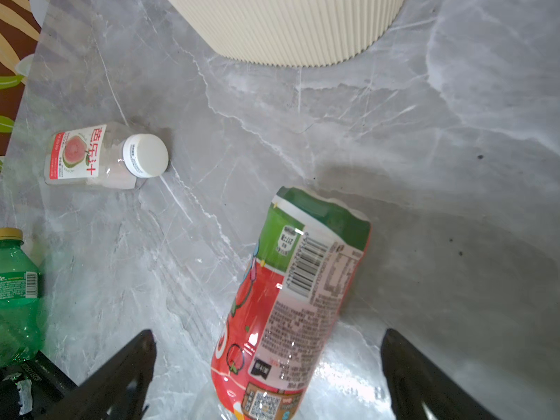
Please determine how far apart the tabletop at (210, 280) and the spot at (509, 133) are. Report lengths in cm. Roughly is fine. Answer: 23
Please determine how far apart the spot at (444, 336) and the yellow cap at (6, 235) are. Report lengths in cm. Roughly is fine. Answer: 48
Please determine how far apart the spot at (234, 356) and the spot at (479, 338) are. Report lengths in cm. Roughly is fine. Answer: 14
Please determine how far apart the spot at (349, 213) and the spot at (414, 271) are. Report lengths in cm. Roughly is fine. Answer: 7
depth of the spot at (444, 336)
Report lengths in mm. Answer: 149
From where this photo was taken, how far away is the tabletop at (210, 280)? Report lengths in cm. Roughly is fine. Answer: 21
